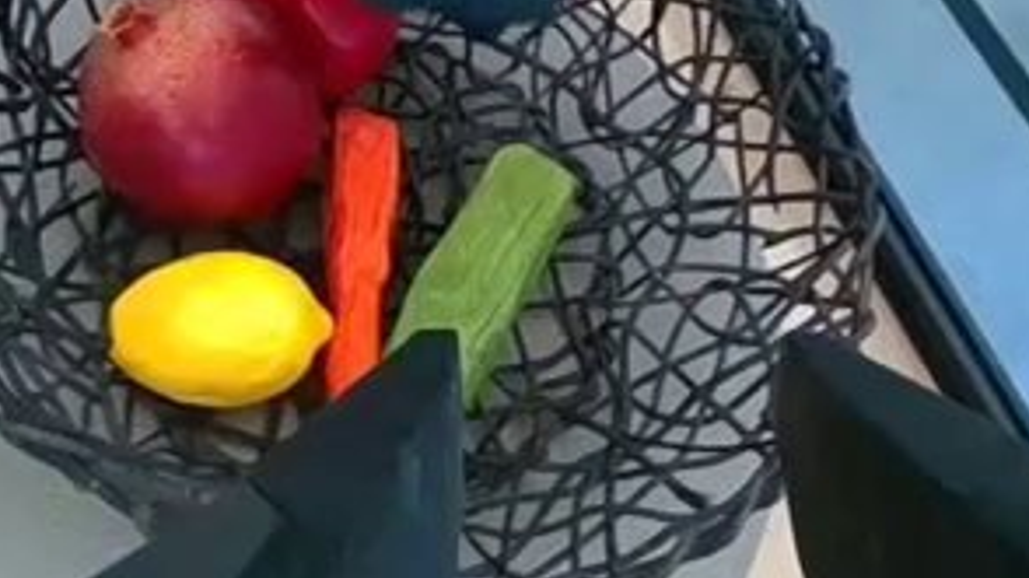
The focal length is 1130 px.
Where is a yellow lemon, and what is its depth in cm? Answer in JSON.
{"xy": [218, 324], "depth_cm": 35.4}
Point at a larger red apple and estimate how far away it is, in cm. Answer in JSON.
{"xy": [204, 99], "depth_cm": 36.4}
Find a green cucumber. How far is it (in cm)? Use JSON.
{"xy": [477, 267], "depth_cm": 39.5}
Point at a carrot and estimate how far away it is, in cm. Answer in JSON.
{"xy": [365, 239], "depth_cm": 40.0}
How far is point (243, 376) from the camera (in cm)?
35.7
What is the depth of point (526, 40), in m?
0.504
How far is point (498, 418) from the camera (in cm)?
41.6
